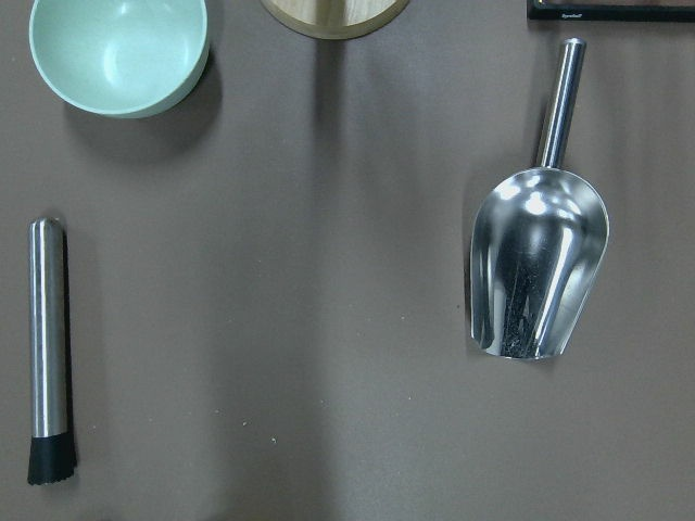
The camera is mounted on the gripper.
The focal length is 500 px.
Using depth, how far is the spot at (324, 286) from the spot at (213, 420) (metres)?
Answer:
about 0.140 m
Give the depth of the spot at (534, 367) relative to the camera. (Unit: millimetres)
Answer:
about 395 mm
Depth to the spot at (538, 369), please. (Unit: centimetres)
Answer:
about 39.5 cm
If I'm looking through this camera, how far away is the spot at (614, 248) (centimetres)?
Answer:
about 39.9 cm
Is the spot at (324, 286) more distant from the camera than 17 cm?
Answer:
yes
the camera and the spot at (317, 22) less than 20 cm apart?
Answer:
no
